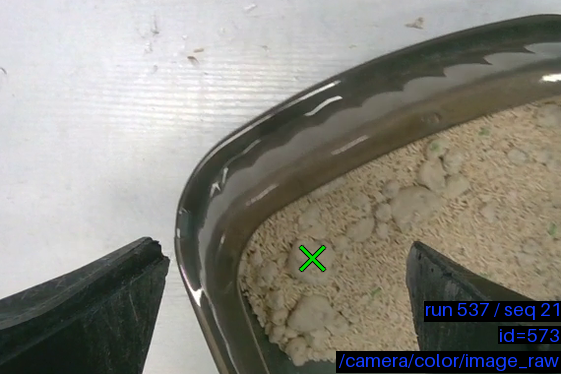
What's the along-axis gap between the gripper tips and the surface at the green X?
About 0.051 m along the axis.
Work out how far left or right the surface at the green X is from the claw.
Approximately 0.014 m to the right.
